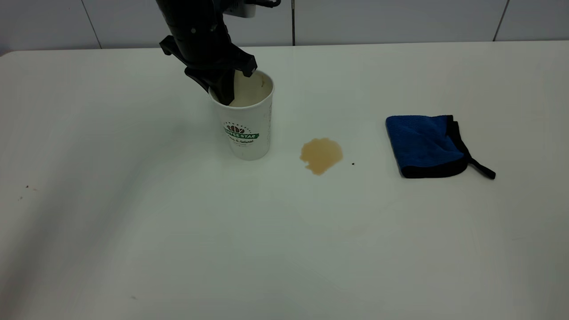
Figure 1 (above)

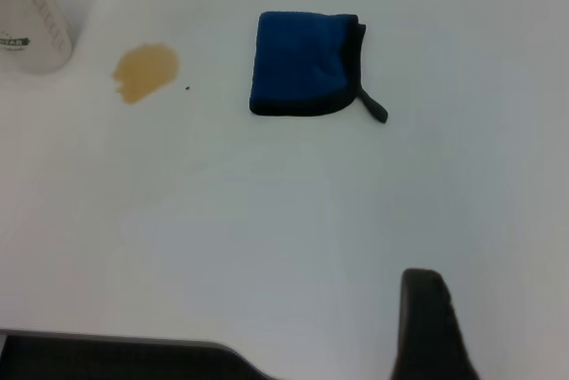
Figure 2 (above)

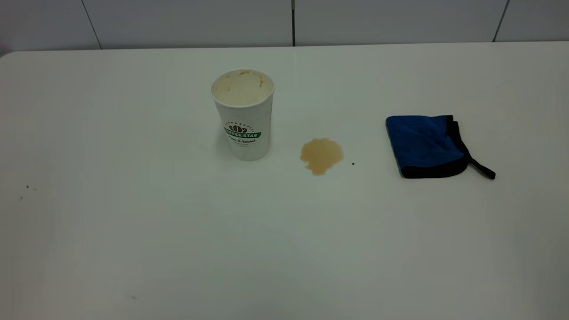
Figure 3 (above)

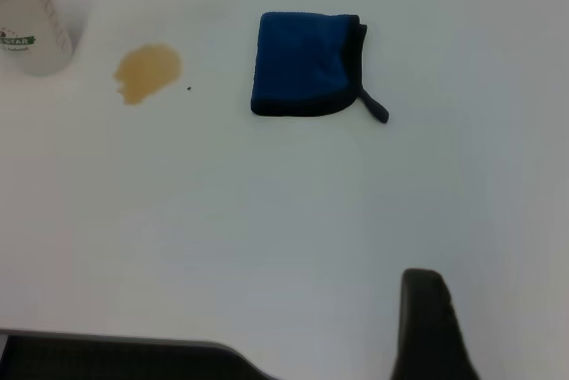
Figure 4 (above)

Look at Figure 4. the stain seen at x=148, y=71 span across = 3 inches
